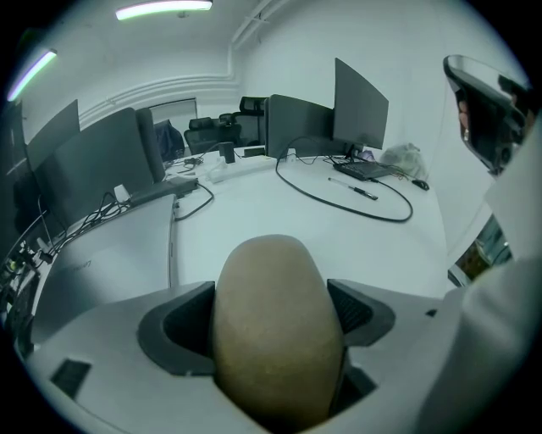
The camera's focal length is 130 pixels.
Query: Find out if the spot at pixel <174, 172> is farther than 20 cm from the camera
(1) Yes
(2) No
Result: (1) Yes
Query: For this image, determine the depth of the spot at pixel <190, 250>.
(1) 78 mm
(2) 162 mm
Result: (2) 162 mm
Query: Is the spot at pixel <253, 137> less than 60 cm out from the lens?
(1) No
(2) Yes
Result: (1) No
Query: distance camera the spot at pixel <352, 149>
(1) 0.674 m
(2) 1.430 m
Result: (1) 0.674 m
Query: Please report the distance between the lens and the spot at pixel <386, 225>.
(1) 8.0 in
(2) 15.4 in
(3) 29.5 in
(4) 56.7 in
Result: (1) 8.0 in
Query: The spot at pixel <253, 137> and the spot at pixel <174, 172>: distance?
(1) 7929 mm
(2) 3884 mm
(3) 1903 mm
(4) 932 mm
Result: (4) 932 mm
